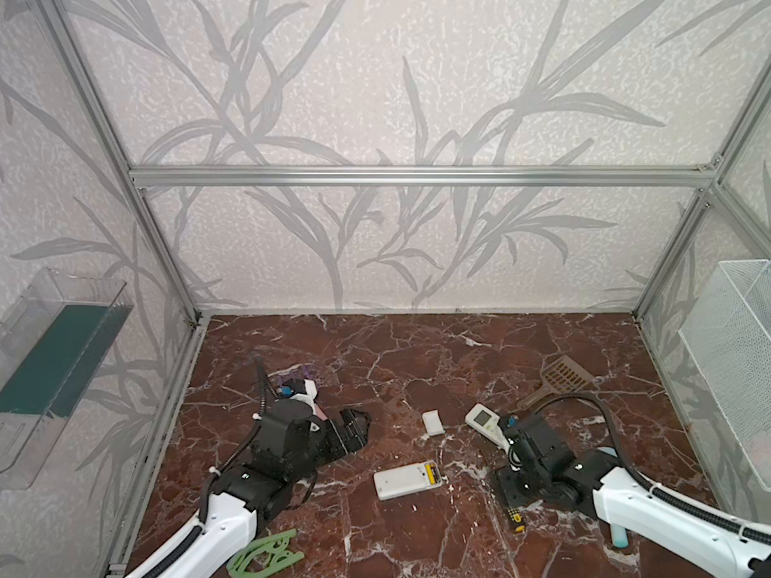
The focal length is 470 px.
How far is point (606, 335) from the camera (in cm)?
120.8
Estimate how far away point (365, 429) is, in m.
0.78
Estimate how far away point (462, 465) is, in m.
0.97
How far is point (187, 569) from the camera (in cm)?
48.2
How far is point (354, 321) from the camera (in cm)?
123.5
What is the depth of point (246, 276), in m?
1.20
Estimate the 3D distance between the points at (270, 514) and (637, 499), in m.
0.44
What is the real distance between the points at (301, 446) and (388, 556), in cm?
33.4
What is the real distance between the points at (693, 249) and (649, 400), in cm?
36.2
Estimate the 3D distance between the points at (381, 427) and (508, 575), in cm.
38.2
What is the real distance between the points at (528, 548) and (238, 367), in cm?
75.5
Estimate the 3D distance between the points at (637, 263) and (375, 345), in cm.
69.2
